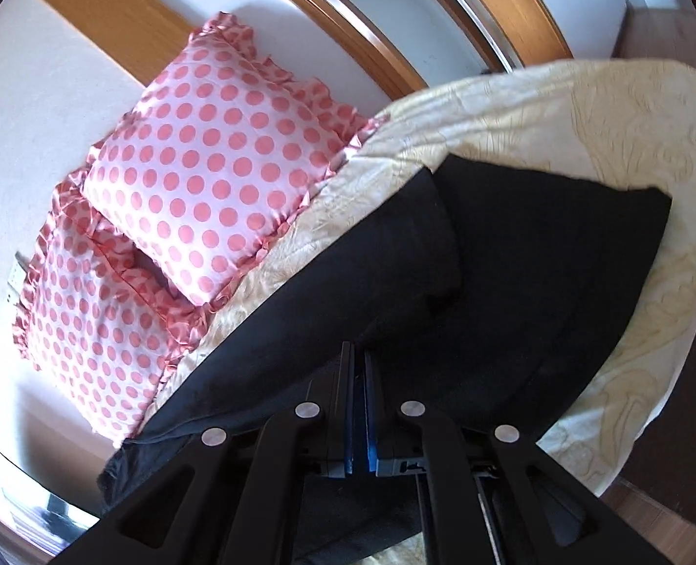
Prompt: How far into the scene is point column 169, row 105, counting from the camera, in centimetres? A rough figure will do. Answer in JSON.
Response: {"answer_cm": 39}

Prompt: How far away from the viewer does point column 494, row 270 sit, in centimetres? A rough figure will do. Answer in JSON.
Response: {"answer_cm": 14}

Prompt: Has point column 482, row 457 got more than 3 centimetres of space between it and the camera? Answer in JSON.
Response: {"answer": true}

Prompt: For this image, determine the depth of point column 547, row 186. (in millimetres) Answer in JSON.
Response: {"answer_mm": 144}

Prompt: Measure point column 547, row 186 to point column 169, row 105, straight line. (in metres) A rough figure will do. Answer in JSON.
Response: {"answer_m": 0.55}

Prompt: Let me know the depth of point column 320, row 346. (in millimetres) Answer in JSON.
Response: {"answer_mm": 198}

